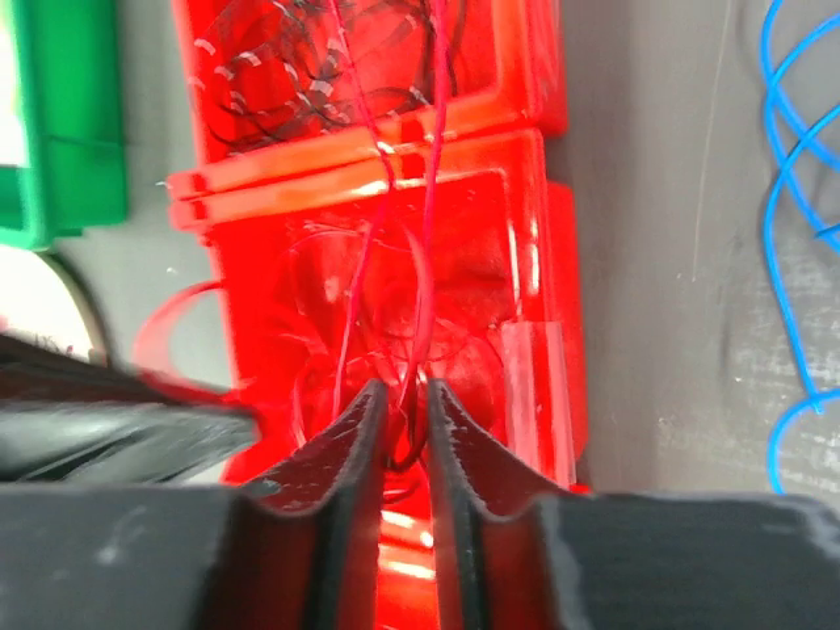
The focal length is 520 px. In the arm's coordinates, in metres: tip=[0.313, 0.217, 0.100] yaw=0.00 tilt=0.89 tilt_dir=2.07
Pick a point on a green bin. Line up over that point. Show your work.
Green bin: pixel (62, 187)
Going straight down, the gripper lands at: (506, 347)
Gap right in the image ≈ -0.248 m
Gap up in the image ≈ 0.075 m
Image right, in the arm's axes = (cos(yaw), sin(yaw)) = (cos(0.00), sin(0.00)) = (1.000, 0.000)
Image up, in the arm's axes = (-sin(yaw), cos(yaw)) = (0.000, 1.000)
Move = gap right × image right + gap up × image up = -0.248 × (1.000, 0.000) + 0.075 × (0.000, 1.000) = (-0.248, 0.075) m
New position = tip + move = (0.313, 0.217) + (-0.248, 0.075) = (0.065, 0.292) m
Length of the move = √((-0.248)² + 0.075²) = 0.259 m
Lined up before moving (within 0.02 m)? 0.259 ≥ 0.02, so no
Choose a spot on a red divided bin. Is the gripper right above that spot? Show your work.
Red divided bin: pixel (246, 55)
Going straight down, the gripper lands at: (506, 347)
Gap right in the image ≈ -0.124 m
Gap up in the image ≈ 0.131 m
Image right, in the arm's axes = (cos(yaw), sin(yaw)) = (cos(0.00), sin(0.00)) = (1.000, 0.000)
Image up, in the arm's axes = (-sin(yaw), cos(yaw)) = (0.000, 1.000)
Move = gap right × image right + gap up × image up = -0.124 × (1.000, 0.000) + 0.131 × (0.000, 1.000) = (-0.124, 0.131) m
New position = tip + move = (0.313, 0.217) + (-0.124, 0.131) = (0.189, 0.348) m
Length of the move = √((-0.124)² + 0.131²) = 0.180 m
Lined up (within 0.02 m)? 0.180 ≥ 0.02, so no
